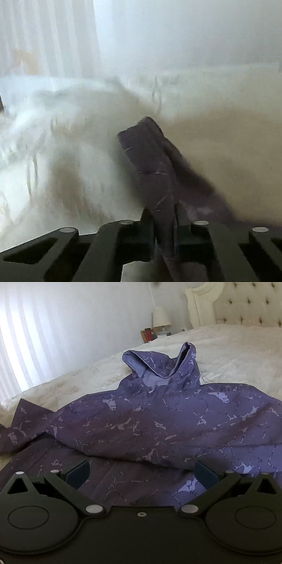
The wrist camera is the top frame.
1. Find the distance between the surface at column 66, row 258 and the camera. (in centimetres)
The surface at column 66, row 258 sits about 8.1 cm away.
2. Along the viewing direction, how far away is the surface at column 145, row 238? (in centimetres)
Maybe 10.2 cm.
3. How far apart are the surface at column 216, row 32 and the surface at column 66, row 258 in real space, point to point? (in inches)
They're about 45.6 in apart.
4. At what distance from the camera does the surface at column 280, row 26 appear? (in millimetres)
Around 1100 mm.
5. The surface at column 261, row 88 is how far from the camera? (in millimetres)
Roughly 417 mm.
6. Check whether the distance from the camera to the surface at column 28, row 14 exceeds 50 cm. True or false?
True
